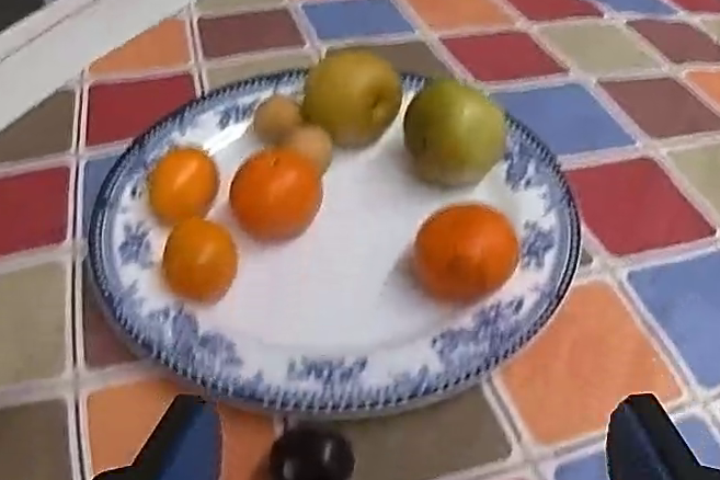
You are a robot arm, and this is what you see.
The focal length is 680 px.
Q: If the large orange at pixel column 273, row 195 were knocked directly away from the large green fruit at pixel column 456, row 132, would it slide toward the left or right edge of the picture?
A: Left.
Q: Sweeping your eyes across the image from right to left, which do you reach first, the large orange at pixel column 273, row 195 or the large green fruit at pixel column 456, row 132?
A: The large green fruit.
